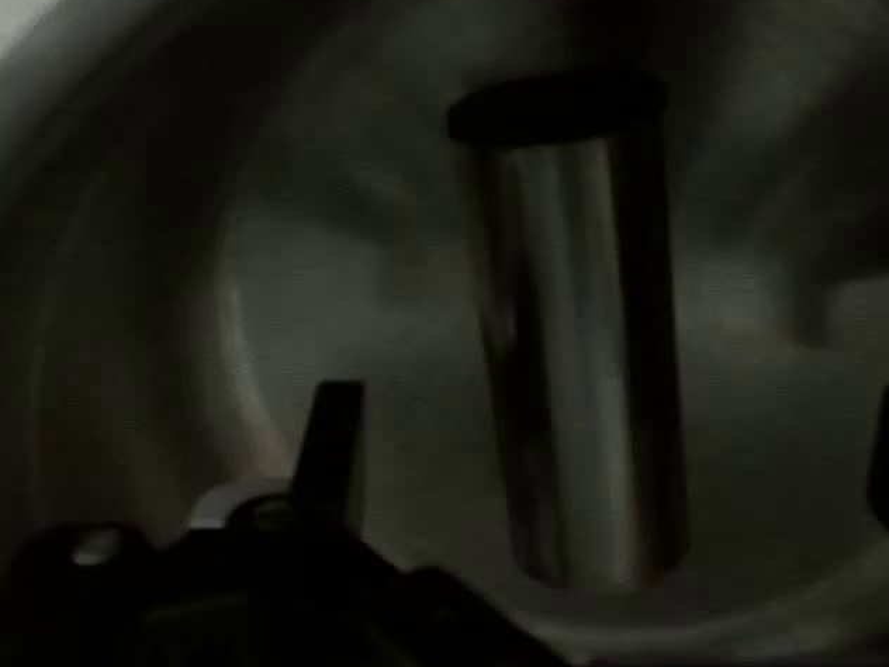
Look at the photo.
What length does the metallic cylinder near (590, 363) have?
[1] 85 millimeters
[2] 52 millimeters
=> [1]
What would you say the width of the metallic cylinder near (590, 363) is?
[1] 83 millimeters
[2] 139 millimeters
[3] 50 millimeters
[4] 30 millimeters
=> [4]
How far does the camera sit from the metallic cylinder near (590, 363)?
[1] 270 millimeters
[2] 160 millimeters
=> [2]
